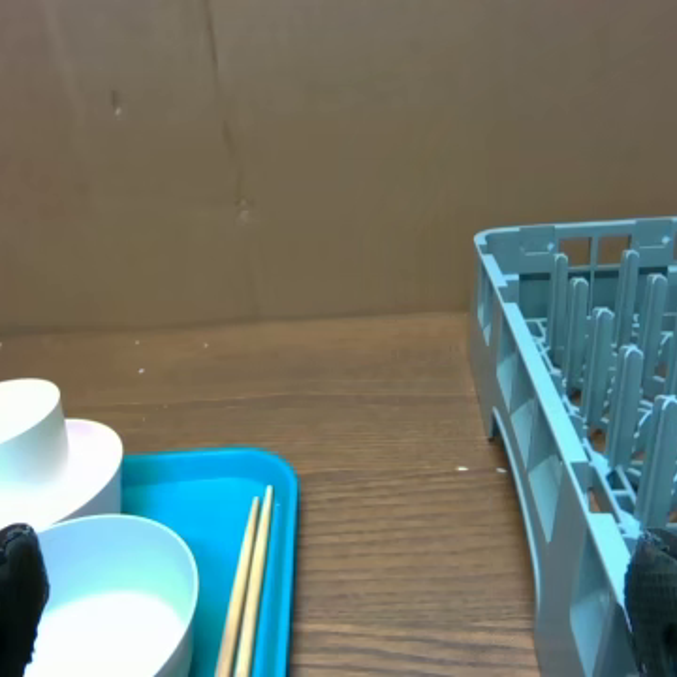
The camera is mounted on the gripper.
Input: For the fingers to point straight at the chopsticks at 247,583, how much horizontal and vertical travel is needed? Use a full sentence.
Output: To aim the arm at the chopsticks at 247,583, jog it 4.6 centimeters to the left and 18.1 centimeters down.
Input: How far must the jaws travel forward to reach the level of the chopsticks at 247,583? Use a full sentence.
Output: Ignoring sideways offset, the chopsticks at 247,583 are ahead of the fingertips along the tool axis by 16.6 centimeters.
